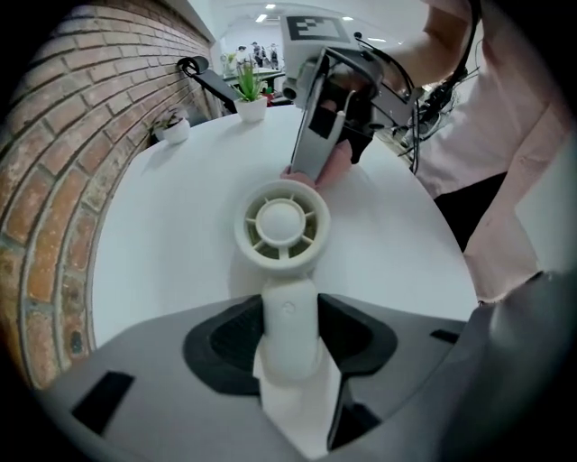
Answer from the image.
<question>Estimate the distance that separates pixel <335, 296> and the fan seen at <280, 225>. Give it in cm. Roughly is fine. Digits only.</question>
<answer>8</answer>
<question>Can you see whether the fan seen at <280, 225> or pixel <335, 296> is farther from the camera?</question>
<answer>pixel <335, 296></answer>
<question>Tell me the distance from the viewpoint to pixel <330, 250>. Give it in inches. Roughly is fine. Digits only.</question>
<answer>5</answer>
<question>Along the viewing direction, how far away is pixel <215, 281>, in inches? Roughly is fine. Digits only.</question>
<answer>4</answer>
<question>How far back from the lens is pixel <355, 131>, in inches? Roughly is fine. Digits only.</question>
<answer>5</answer>
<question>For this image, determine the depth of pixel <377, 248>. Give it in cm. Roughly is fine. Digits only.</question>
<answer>13</answer>
